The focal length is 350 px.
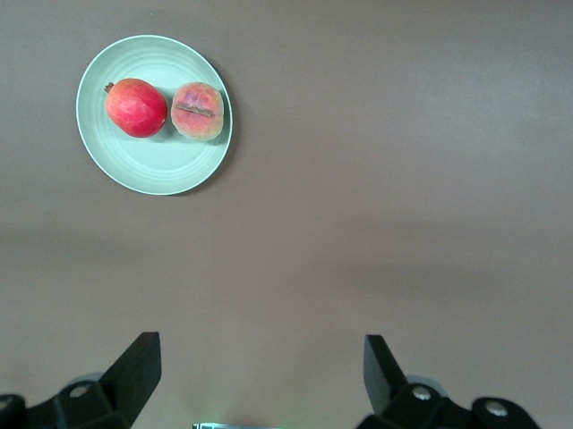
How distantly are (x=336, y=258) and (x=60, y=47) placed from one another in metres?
0.530

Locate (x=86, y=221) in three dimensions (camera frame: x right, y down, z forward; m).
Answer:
(-0.332, 0.009, 0.564)

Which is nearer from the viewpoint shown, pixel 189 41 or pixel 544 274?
pixel 189 41

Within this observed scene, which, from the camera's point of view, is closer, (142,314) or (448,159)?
(448,159)

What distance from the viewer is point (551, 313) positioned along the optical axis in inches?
24.24

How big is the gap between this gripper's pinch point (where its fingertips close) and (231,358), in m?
0.516

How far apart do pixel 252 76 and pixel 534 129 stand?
446 mm

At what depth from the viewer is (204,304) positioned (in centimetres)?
60.2

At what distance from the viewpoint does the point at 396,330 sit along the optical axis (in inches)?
24.40

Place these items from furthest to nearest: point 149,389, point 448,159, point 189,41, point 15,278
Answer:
point 15,278 → point 448,159 → point 189,41 → point 149,389

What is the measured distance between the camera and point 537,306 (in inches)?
24.09

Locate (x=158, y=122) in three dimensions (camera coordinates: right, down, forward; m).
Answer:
(-0.184, -0.132, 0.488)

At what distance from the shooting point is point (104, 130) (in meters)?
0.523

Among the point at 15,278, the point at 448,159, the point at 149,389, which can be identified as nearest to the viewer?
the point at 149,389

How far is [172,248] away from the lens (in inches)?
22.72

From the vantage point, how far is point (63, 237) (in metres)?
0.570

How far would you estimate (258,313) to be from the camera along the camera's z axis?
60.8 centimetres

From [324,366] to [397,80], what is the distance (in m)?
0.507

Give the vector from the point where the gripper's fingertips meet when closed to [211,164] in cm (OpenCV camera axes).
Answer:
(-10.7, -13.8, 36.5)

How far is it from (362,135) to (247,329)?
38.5 cm

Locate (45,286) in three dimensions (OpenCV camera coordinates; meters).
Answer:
(-0.419, 0.121, 0.590)

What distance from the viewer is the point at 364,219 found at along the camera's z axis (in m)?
0.570

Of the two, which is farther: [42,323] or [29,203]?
[42,323]

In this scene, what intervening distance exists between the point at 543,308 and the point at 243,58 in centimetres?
66.6

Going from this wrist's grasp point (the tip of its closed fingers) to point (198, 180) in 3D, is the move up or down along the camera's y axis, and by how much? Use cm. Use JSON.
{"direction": "up", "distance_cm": 11.5}

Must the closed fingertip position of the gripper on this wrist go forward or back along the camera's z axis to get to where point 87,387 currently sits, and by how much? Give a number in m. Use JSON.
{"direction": "back", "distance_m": 0.055}

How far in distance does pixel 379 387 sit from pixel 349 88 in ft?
1.562
